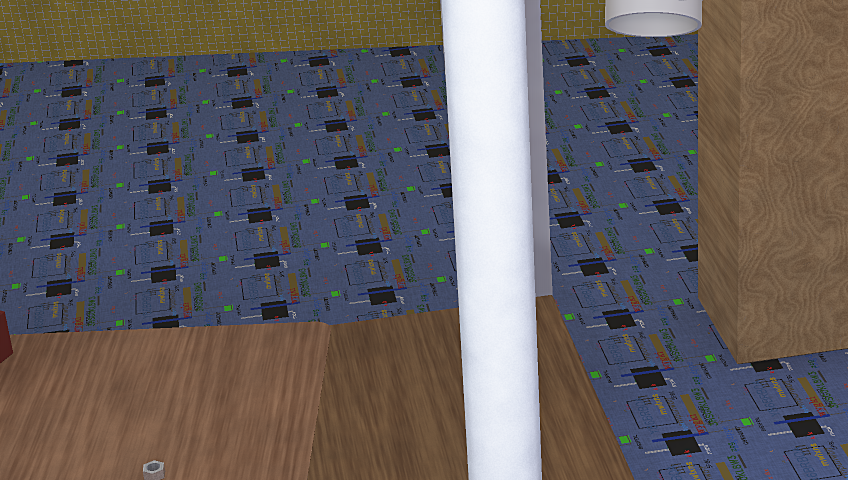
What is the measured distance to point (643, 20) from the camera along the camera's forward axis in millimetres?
1393

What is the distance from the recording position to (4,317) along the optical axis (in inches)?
62.37

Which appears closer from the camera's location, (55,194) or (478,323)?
(478,323)

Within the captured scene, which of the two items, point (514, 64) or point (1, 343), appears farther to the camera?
point (1, 343)

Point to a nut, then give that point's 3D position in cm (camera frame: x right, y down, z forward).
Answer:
[154, 470], at (-21.4, 18.3, 142.3)

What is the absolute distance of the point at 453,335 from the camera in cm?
157.9

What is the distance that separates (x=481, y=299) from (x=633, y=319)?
7.118 ft

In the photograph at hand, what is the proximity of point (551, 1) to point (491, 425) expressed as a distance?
3303 mm

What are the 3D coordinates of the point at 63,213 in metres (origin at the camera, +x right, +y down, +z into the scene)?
(-0.718, -0.053, 3.563)

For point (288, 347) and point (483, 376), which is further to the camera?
point (288, 347)

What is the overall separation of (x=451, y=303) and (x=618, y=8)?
1820 millimetres

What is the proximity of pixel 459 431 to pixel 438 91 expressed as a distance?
2.58m

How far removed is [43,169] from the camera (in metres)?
3.76

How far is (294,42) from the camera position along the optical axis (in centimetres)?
424.8

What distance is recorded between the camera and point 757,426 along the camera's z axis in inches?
107.52

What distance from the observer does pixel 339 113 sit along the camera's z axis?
12.821 ft

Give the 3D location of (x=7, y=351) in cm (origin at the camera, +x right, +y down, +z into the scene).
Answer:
(-37.2, 9.9, 159.5)

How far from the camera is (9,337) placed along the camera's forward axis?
1.59 m
